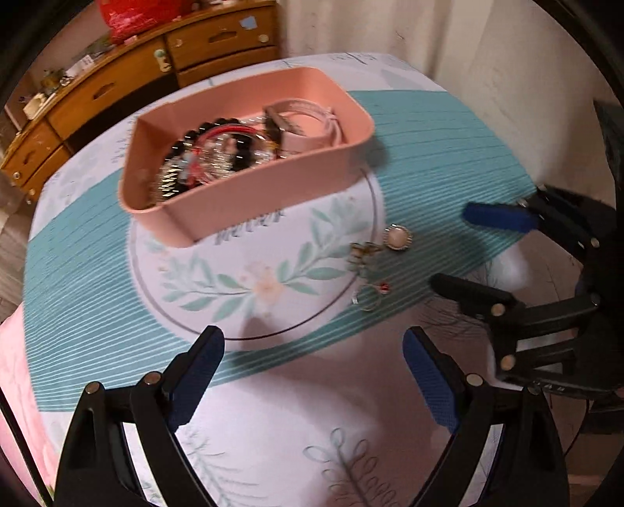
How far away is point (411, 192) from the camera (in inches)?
6.82

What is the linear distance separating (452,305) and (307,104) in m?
0.21

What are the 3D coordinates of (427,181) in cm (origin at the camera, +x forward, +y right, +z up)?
(17.8, 9.9, 7.1)

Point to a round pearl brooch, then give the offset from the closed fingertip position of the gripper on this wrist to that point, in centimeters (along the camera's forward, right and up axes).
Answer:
(397, 237), offset (2.2, 5.8, 5.3)

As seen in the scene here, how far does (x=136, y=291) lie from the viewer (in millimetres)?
140

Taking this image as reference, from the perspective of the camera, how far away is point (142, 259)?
14.9cm

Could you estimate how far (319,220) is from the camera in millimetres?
161

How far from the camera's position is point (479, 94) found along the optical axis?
207 mm

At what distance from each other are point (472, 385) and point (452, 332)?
0.271ft

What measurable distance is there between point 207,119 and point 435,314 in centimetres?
25.2

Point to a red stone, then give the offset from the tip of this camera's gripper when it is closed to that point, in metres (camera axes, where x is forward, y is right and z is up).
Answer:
(371,294), offset (0.014, 0.037, 0.016)

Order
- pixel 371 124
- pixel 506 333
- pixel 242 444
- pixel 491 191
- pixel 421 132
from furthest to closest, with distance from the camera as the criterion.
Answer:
pixel 421 132 → pixel 491 191 → pixel 371 124 → pixel 242 444 → pixel 506 333

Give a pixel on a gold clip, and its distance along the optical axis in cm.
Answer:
[361, 251], 15.3 cm

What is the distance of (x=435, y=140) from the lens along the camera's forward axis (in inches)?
7.88

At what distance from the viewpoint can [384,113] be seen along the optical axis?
0.21 meters

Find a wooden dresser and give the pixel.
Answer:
[116,85]

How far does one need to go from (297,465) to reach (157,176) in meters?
0.23

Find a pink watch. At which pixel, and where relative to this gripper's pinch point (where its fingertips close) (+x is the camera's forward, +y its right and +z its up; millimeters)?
(307,124), offset (64, -3, 163)

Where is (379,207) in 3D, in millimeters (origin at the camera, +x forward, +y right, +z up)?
(167, 50, 42)

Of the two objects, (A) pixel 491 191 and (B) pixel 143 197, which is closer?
(B) pixel 143 197

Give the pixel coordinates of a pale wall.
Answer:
(507, 78)

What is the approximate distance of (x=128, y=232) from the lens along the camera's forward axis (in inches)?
6.17

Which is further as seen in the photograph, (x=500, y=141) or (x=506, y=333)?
(x=500, y=141)
